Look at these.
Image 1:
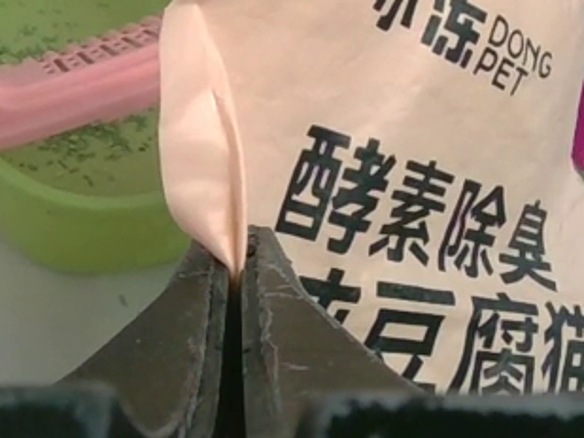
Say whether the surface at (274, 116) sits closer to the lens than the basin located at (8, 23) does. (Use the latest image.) yes
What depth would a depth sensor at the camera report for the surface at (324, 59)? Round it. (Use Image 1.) 14 centimetres
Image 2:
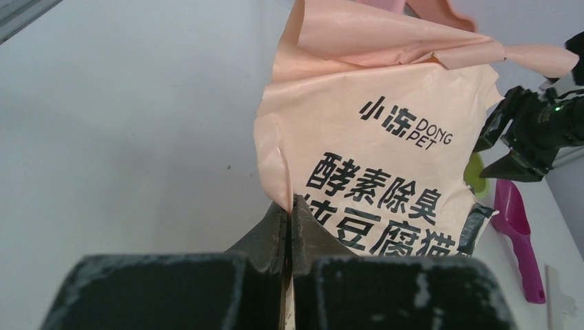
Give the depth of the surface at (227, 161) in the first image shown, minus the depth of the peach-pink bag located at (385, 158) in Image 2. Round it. -3 centimetres
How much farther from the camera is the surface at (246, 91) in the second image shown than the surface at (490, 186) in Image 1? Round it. 25 centimetres
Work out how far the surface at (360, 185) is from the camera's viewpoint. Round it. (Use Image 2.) 15 centimetres
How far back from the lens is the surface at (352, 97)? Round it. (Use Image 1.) 14 centimetres
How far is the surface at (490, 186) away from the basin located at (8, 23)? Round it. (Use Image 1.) 48 centimetres
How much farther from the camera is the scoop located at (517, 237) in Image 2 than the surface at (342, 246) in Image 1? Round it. 37 centimetres
